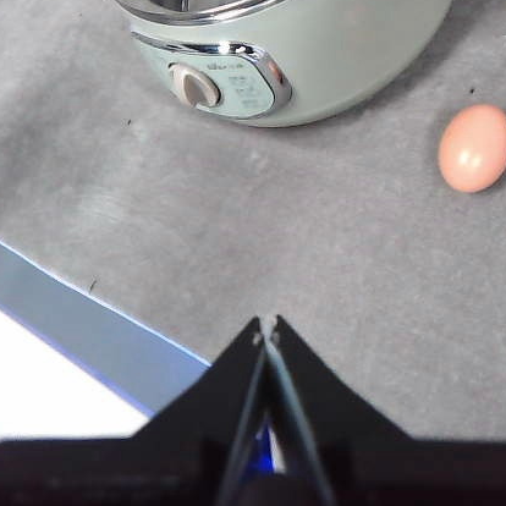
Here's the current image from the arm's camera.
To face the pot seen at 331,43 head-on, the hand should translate four centimetres to the right and five centimetres up.
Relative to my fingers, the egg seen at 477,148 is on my right.
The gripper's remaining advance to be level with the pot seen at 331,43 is twenty-four centimetres.
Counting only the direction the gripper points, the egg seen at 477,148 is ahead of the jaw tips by twenty-two centimetres.
